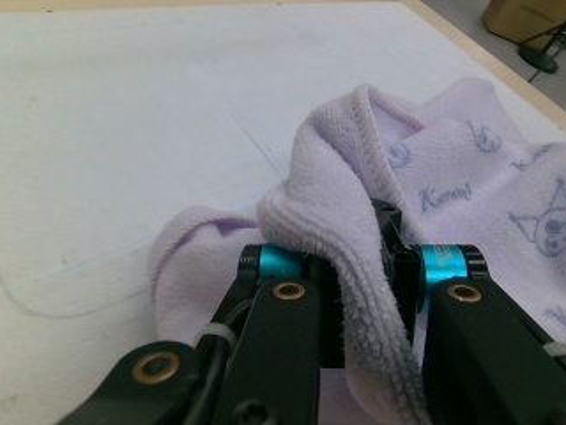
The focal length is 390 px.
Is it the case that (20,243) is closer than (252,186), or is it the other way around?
(20,243)

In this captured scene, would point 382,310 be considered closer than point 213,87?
Yes

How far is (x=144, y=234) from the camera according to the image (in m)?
0.194

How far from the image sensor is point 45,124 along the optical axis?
0.222m

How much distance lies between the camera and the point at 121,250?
0.612 ft

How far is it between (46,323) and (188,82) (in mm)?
179

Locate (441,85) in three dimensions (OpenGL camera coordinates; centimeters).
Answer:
(15.8, 12.6, -36.9)

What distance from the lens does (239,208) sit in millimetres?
217

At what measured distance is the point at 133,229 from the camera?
195mm

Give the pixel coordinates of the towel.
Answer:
[487,193]

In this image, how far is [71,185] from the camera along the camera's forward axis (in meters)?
0.202

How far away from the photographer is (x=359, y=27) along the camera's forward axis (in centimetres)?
40.2

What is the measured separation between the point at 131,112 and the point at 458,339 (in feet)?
0.773

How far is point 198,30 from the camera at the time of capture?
31.9cm

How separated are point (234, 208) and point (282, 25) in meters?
0.227

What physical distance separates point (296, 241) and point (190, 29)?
286mm

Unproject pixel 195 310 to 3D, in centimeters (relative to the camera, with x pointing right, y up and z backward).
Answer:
(-3.0, -3.4, -13.4)

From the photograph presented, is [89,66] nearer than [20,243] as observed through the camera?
No
